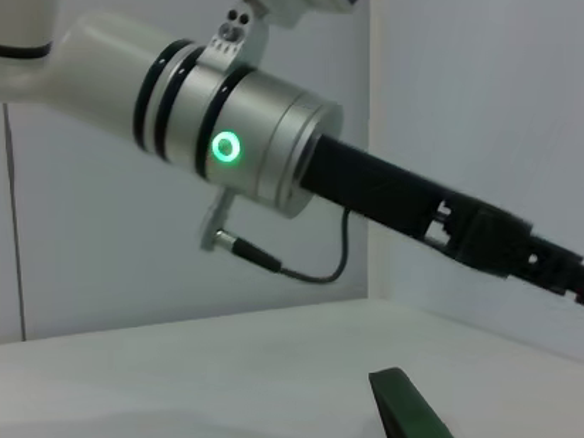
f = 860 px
Going straight from the surface at <260, 118> to the surface at <109, 156> covers 48.0cm.
Going straight from the surface at <166, 128> to the surface at <315, 408> covers 29.8cm.
Going straight from the surface at <248, 30> to the surface at <210, 95> covers 4.2cm.
Of the surface at <315, 408> and the surface at <21, 233>, the one farther from the camera is the surface at <21, 233>.
The surface at <210, 95> sits 42.1cm from the camera.
Depth-wise, of the surface at <248, 30> and the surface at <109, 156>, the nearer is the surface at <248, 30>.
